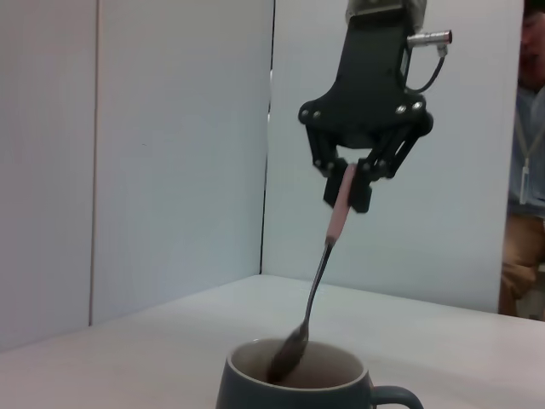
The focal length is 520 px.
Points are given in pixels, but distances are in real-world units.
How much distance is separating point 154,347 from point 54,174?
213 mm

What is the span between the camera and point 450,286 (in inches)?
32.36

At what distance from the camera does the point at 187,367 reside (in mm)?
510

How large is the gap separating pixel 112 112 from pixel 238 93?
283 mm

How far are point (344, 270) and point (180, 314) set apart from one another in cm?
33.2

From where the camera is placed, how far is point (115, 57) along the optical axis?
0.612 metres

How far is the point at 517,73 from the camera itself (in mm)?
767

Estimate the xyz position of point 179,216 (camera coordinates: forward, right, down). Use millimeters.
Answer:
(745, -126, 15)

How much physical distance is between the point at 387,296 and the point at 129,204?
448 millimetres

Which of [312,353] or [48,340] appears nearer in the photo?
[312,353]

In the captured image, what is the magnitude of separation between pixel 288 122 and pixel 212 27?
23.2cm

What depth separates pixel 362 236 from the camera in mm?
886

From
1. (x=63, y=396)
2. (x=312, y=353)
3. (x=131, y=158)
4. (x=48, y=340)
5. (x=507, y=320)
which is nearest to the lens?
(x=312, y=353)

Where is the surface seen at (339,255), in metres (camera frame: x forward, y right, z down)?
(0.906, 0.127, 0.085)

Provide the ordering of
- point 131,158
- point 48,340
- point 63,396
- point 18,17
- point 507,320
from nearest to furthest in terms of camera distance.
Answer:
point 63,396 → point 18,17 → point 48,340 → point 131,158 → point 507,320

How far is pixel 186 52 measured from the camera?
2.393ft

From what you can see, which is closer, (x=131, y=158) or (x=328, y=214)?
(x=131, y=158)

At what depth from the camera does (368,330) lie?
660mm

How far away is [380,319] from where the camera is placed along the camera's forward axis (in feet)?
2.338

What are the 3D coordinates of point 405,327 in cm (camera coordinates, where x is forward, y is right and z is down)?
(68.1, 18.1, 15.8)

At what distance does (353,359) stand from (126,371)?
0.917ft

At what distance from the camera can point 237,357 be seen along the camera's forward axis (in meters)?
0.301

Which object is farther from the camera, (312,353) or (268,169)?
(268,169)
